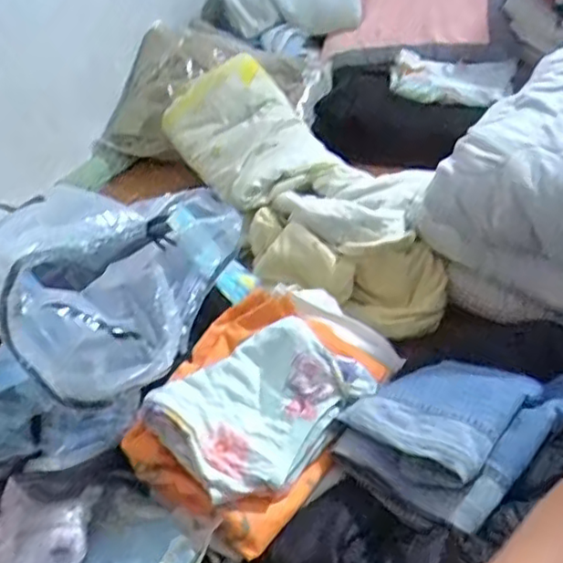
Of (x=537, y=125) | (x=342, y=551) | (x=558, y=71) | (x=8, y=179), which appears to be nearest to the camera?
(x=342, y=551)

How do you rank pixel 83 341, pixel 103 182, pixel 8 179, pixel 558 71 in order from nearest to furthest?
pixel 83 341
pixel 558 71
pixel 8 179
pixel 103 182

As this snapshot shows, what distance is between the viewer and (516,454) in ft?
2.103

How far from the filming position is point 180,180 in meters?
1.424

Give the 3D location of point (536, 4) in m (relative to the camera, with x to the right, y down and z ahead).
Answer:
(0.539, -0.588, 1.369)

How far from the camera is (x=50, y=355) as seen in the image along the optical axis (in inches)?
19.33

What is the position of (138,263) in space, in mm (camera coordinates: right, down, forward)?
(-149, -19, 675)

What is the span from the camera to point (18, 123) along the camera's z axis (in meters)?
1.260

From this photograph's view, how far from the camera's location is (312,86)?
1.357 m

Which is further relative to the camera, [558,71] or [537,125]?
[558,71]

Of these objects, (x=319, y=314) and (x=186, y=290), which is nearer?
(x=186, y=290)

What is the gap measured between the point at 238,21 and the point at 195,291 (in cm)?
101.4

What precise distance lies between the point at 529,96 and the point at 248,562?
28.31 inches

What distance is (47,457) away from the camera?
602 mm

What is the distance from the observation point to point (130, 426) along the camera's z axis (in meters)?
0.681

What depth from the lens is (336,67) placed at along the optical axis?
143.0 centimetres

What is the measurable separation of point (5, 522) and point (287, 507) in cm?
26.7

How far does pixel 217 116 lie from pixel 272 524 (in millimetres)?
871

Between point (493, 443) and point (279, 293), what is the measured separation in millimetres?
326

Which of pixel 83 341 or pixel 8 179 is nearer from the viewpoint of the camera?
pixel 83 341

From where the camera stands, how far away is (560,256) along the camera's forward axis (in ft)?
2.613

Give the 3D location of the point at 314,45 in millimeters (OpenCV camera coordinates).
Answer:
(78, -560, 1538)

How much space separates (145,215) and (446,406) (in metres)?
0.375
